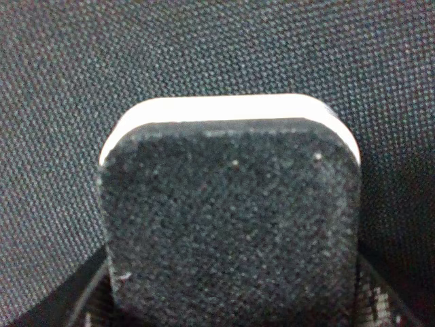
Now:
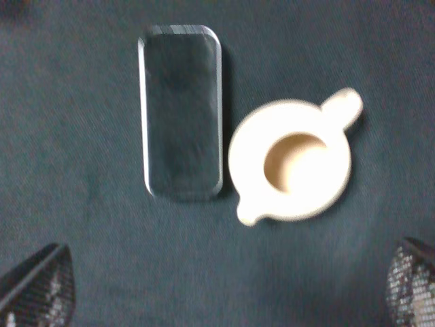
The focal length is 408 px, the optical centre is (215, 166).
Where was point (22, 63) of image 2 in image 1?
out of view
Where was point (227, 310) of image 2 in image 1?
out of view
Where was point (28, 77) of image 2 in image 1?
out of view
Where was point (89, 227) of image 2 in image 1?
out of view
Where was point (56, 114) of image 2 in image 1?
out of view
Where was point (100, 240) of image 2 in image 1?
out of view
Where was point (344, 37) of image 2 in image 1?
out of view
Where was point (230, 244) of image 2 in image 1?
out of view
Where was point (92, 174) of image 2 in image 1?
out of view
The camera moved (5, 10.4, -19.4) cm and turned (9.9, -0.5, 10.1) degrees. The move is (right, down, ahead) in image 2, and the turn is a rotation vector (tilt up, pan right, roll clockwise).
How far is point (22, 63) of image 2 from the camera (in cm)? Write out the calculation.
In image 1: out of view, so can't triangulate
Estimated depth ≈ 31.5 cm
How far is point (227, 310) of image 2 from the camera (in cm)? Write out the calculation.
In image 1: out of view, so can't triangulate
Estimated depth ≈ 34.6 cm
